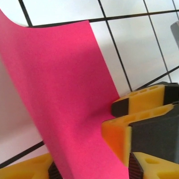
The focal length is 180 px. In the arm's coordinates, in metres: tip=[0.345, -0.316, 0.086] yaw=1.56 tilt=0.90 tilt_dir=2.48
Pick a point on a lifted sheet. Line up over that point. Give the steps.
Lifted sheet: at (63, 99)
Where the gripper would land: (42, 149)
Error right in the picture ≈ 0.018 m
Error up in the picture ≈ 0.046 m
Picture right, in the arm's axes = (cos(yaw), sin(yaw)) = (cos(1.56), sin(1.56)) = (0.011, 1.000)
Picture up, in the arm's axes = (-sin(yaw), cos(yaw)) = (-1.000, 0.011)
Move = error right × picture right + error up × picture up = 0.018 × (0.011, 1.000) + 0.046 × (-1.000, 0.011) = (-0.046, 0.019) m
Target = tip + move = (0.345, -0.316) + (-0.046, 0.019) = (0.299, -0.297) m
Length of the move = √((-0.046)² + 0.019²) = 0.050 m
Lined up to begin with (within 0.02 m)? 0.050 ≥ 0.02, so no
